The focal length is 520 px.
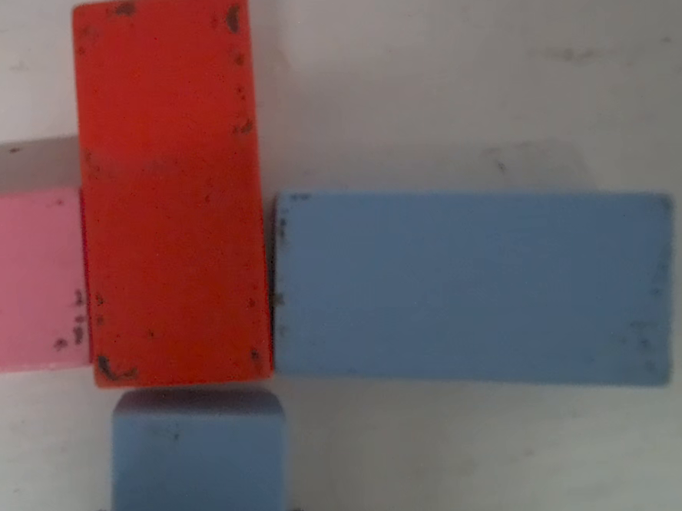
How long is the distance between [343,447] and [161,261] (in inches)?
1.91

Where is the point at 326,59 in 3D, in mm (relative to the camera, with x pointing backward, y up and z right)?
(-98, 34, -4)

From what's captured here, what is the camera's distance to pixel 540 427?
0.108 meters

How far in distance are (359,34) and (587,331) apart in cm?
6.0

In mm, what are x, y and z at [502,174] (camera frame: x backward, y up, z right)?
(-105, 14, 27)

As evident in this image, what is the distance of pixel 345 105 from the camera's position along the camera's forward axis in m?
0.099

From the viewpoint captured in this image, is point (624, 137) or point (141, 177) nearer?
point (141, 177)

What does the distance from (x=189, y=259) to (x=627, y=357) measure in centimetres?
6.9

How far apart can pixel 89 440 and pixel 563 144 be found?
0.334 feet

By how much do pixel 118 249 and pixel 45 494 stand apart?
0.051m

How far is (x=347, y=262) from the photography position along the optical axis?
0.281ft

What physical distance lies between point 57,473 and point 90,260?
0.044 metres

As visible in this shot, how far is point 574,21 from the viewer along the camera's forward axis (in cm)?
10.7

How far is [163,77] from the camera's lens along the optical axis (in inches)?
3.12

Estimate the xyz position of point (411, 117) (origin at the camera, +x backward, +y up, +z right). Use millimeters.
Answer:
(-102, 24, 11)

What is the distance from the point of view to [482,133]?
104mm

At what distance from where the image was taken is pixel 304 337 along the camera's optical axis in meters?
0.085

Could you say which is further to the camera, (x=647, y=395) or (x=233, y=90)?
(x=647, y=395)

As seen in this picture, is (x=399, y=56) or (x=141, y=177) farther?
(x=399, y=56)

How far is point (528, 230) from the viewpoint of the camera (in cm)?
9.1

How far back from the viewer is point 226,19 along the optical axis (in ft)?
0.266
